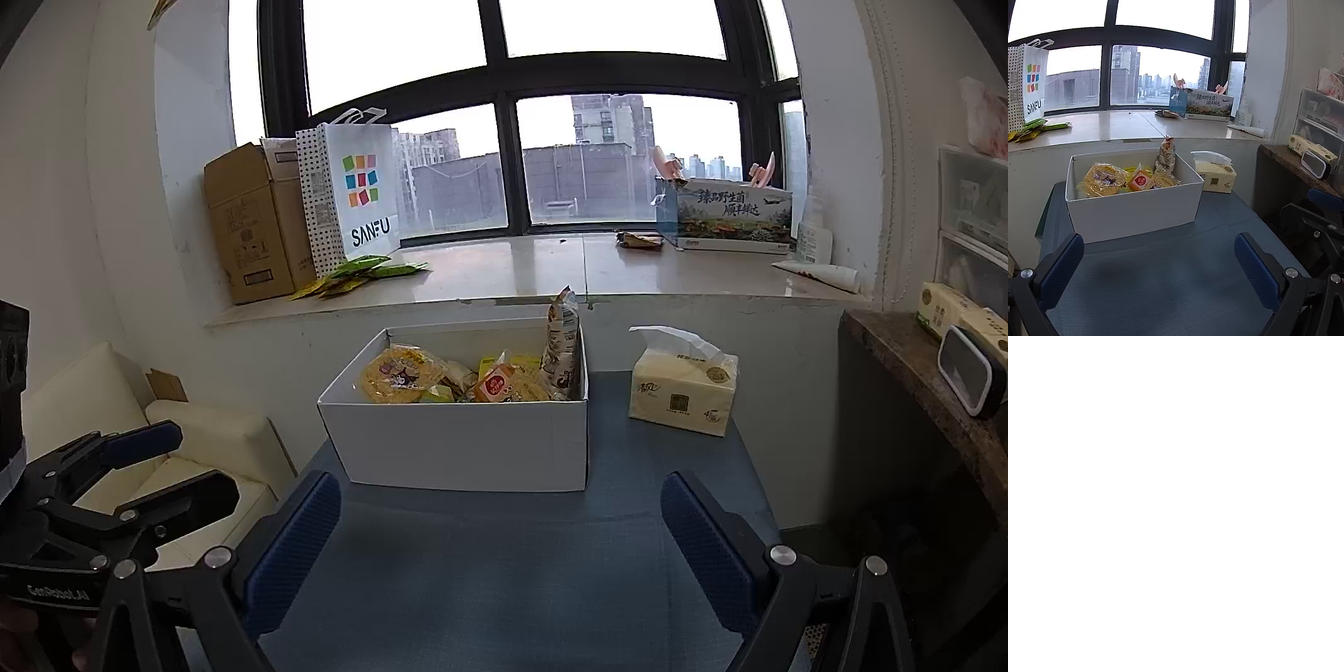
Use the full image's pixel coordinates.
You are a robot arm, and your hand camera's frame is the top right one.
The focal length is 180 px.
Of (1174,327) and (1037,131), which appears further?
(1037,131)

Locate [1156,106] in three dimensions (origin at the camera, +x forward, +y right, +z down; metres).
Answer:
(1.114, -0.122, -0.389)

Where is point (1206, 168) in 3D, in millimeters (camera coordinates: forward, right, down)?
(559, 95, 2)

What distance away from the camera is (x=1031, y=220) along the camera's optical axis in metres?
0.526

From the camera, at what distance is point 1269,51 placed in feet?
2.318

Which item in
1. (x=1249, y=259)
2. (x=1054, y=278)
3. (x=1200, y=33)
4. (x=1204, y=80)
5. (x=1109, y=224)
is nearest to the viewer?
(x=1054, y=278)

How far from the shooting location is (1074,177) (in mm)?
445

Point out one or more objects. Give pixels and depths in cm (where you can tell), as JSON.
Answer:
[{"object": "tall upright bag", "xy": [1165, 155], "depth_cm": 48.6}, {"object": "round yellow pack", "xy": [1102, 180], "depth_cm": 35.1}, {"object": "cluttered shelf", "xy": [1327, 142]}, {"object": "blue-grey table", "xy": [1164, 296], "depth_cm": 26.3}, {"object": "white box", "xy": [1133, 209], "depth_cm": 34.5}, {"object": "tissue pack", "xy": [1214, 174], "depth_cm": 55.4}]

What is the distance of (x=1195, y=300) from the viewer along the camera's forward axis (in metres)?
0.262

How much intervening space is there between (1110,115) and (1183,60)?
61.0cm

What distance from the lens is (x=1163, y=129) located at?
70.3 centimetres

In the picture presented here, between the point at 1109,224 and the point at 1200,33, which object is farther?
the point at 1200,33

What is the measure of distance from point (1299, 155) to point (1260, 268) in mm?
859

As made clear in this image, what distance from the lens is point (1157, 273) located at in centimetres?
30.4

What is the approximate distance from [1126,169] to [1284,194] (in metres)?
1.126

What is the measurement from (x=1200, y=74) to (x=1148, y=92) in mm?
387

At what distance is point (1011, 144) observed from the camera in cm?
44.6

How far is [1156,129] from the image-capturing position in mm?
692
